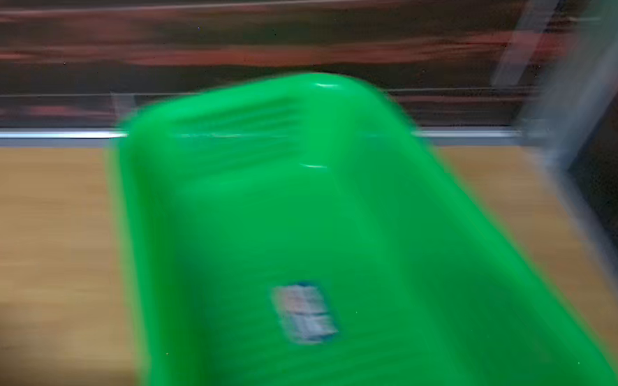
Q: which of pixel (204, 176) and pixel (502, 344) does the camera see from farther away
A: pixel (204, 176)
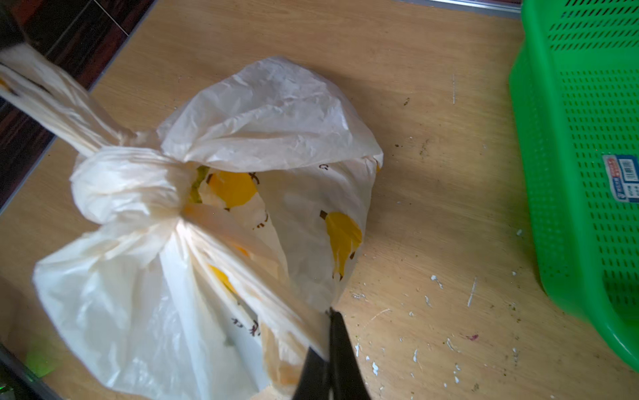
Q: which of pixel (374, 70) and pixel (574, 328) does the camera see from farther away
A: pixel (374, 70)
